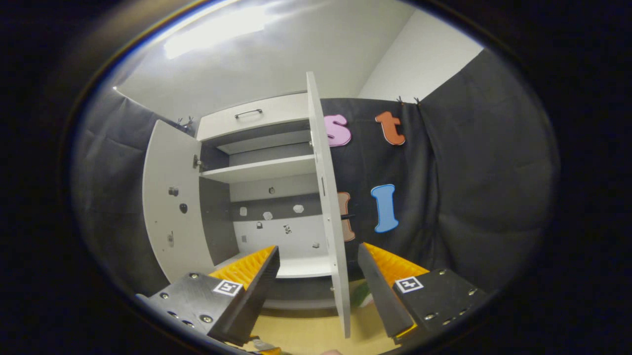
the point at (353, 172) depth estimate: 87.4 cm.
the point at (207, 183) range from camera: 54.8 cm.
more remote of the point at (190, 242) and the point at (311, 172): The point at (311, 172).
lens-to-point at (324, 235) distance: 76.1 cm.
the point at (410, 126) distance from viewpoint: 91.5 cm.
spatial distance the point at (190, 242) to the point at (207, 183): 29.6 cm.
